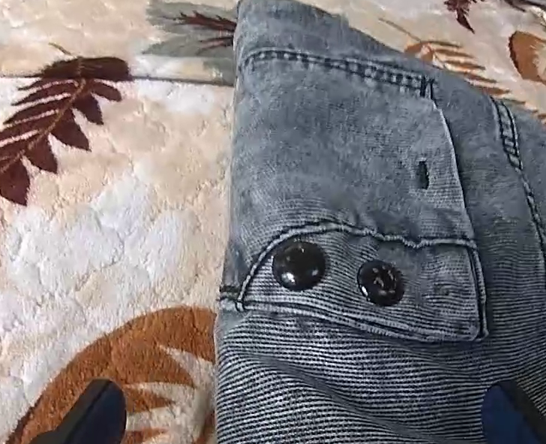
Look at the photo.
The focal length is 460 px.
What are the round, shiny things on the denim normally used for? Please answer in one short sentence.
Buttons like these are normally used to fasten clothing.
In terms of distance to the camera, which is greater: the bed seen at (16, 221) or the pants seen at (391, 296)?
bed
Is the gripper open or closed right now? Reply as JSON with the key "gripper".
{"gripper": "open"}
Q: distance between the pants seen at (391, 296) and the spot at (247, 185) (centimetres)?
5.6
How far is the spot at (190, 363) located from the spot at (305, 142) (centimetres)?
8.5
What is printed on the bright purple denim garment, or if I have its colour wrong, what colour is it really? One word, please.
Grey
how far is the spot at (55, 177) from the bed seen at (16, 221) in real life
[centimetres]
2.7
